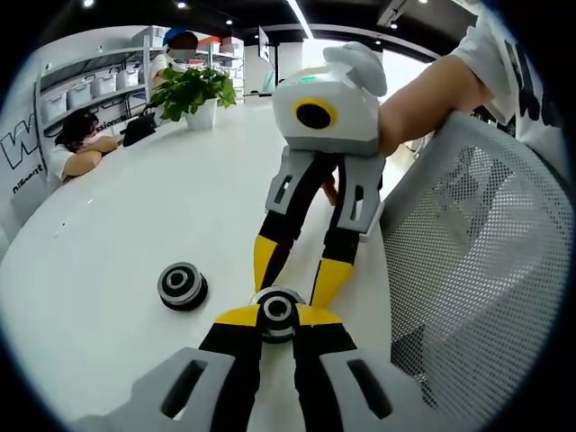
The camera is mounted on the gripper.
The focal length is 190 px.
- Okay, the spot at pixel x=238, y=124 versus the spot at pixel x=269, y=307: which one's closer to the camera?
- In the comparison between the spot at pixel x=238, y=124 and the spot at pixel x=269, y=307, the closer to the camera is the spot at pixel x=269, y=307.
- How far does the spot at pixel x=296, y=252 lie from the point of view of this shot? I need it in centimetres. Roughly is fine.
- The scene depth at the spot at pixel x=296, y=252 is 19 centimetres.
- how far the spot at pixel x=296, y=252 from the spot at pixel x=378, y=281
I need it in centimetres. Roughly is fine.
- The spot at pixel x=296, y=252 and the spot at pixel x=378, y=281 sit about 9 centimetres from each other.
